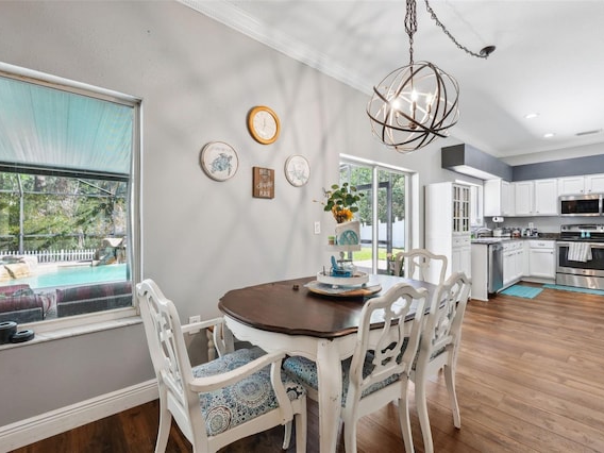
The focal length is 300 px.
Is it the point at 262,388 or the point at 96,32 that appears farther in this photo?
the point at 96,32

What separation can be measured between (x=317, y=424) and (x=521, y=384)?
1.63 metres

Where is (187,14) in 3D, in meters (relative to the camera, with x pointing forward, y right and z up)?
(2.11, -0.82, 1.52)

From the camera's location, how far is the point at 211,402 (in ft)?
3.85

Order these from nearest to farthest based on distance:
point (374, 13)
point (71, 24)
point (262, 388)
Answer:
point (262, 388), point (71, 24), point (374, 13)

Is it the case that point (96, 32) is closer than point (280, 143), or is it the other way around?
point (96, 32)

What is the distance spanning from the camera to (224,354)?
171 centimetres

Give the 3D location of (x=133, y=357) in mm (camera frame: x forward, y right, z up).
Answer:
(1905, -1101, -856)

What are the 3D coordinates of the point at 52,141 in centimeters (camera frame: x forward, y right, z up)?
(173, -149, 50)

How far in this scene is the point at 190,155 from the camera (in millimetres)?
2127

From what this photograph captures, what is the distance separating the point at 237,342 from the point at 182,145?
63.5 inches

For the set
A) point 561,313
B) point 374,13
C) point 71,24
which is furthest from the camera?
point 561,313

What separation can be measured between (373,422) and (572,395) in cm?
150

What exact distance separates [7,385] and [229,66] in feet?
8.02

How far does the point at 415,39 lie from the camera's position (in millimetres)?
2643

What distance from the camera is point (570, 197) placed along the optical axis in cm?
590

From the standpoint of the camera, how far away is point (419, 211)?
4378 mm

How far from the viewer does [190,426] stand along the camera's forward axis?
1.07 meters

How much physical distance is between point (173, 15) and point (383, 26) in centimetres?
161

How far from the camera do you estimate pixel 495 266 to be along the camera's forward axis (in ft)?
16.0

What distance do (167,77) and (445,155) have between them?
4.22m

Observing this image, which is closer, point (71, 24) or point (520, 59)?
point (71, 24)

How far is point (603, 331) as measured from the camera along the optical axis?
3.39 meters
